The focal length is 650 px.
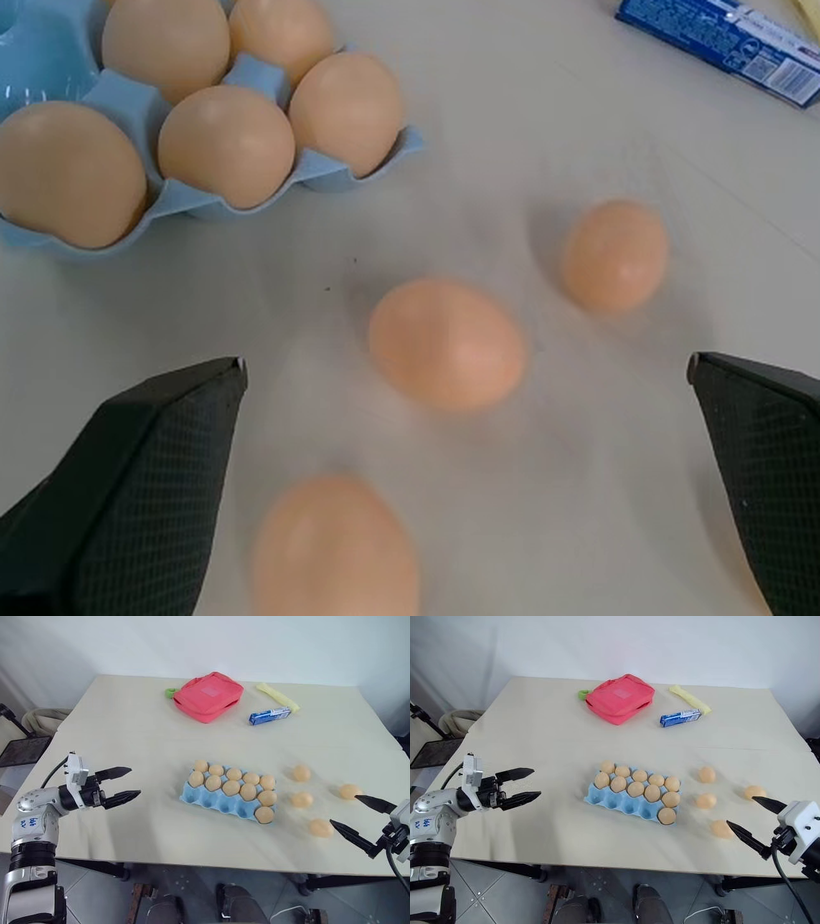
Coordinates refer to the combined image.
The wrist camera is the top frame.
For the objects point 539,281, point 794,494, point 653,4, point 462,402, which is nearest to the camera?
point 794,494

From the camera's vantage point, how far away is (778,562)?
7.5 cm

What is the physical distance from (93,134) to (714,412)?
0.538ft

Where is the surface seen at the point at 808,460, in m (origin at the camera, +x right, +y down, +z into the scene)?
(0.044, 0.017, 0.069)

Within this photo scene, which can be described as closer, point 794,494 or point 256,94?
point 794,494

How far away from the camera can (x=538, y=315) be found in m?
0.236

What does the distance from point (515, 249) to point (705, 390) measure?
0.517 feet

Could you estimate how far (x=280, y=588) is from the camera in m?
0.131

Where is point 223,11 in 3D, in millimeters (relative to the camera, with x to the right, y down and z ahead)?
(-64, -102, 228)

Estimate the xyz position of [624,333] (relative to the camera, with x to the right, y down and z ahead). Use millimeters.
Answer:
(81, 9, 243)

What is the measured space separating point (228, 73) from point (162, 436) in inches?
7.16

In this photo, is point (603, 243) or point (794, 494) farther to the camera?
point (603, 243)

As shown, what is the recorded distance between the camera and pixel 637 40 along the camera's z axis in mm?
426

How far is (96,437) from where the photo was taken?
0.225 feet

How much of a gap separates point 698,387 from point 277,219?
17.1 cm

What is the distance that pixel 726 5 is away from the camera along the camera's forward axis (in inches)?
15.29

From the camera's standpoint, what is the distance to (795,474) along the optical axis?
0.234ft

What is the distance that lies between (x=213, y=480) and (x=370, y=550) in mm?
55

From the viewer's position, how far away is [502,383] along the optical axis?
0.175 m

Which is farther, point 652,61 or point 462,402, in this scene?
point 652,61

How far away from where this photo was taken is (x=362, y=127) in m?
0.220

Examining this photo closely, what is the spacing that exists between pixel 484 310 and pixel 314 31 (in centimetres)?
12.3

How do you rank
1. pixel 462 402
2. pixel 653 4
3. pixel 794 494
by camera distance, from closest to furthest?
pixel 794 494 < pixel 462 402 < pixel 653 4
